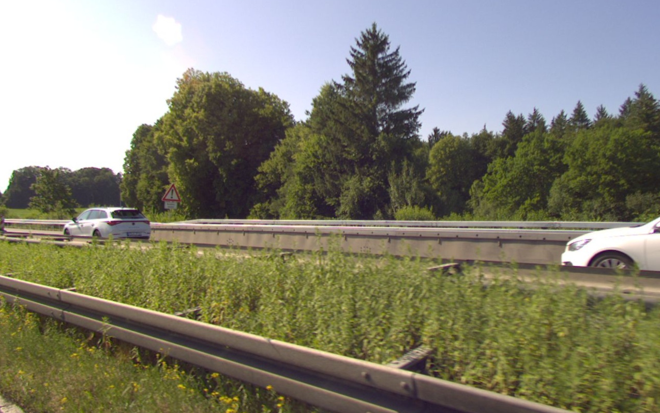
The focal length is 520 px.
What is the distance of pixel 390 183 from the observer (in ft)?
117

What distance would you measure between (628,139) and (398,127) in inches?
1794

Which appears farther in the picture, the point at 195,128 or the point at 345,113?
the point at 195,128

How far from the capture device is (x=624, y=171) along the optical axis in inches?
2752

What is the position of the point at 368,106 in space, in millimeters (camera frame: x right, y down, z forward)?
(2938, -7339, 39098)

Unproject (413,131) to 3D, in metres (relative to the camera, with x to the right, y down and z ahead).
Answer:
(6.45, -5.61, 39.70)

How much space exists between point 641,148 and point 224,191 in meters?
55.9

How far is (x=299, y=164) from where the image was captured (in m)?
47.1

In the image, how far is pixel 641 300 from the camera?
8.17 feet

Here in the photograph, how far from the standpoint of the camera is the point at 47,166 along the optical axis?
5789 cm

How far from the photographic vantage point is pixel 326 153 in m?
42.0

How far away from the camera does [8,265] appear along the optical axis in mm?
7645

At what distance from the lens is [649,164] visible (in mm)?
68017

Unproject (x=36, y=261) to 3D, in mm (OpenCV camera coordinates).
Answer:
(-4328, 788, 7728)

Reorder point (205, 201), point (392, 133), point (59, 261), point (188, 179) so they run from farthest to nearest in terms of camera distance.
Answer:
point (205, 201), point (188, 179), point (392, 133), point (59, 261)

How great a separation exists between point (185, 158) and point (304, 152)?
26376mm

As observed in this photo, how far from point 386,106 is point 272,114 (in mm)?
30685

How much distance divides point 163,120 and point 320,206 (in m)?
32.3

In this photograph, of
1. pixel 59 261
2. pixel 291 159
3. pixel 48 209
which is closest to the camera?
pixel 59 261

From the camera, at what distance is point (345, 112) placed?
131 ft

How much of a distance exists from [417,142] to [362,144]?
412cm

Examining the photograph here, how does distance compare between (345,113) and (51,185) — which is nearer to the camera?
(345,113)

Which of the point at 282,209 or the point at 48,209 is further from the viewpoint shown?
the point at 48,209
